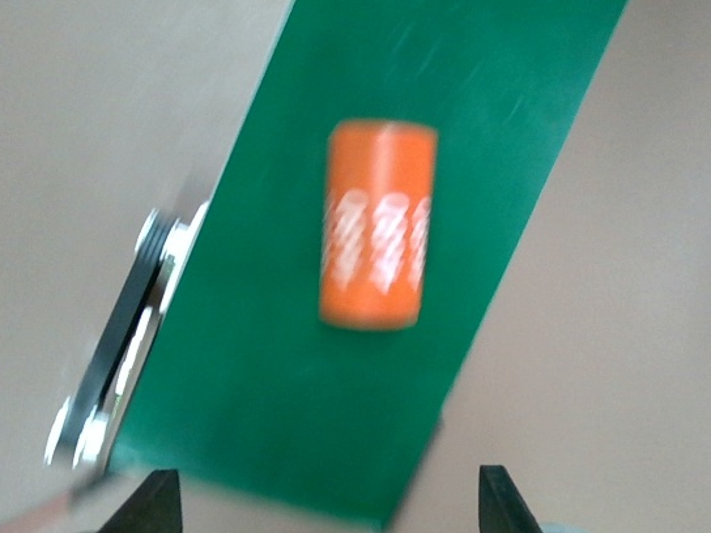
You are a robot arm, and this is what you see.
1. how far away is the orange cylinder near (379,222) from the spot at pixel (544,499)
27.4 centimetres.
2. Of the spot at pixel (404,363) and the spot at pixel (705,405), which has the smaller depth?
The spot at pixel (404,363).
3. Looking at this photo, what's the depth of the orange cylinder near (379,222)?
22.8 centimetres.
